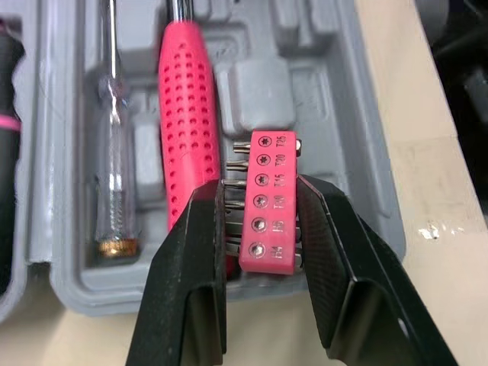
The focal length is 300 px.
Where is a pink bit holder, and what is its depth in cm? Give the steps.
Pixel: (269, 206)
Edges: (245, 200), (296, 203)
Size in pixels = √((296 − 245)² + (203 − 200)²) = 51 px
True size ≈ 1.6 cm
Distance = focal length × true size ÷ size in pixels = 300 × 1.6 ÷ 51 = 9.4 cm
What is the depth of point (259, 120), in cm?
11.1
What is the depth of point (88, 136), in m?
0.111
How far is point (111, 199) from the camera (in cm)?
10.7
